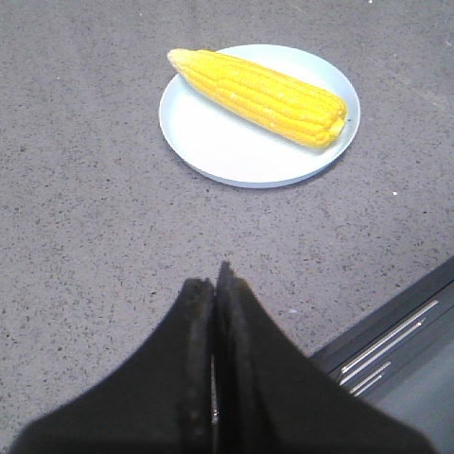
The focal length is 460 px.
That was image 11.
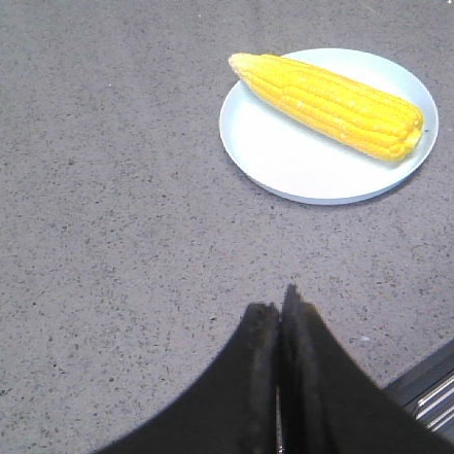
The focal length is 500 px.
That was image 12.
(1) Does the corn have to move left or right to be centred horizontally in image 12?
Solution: Left.
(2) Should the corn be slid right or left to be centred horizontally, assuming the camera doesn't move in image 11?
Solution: Left.
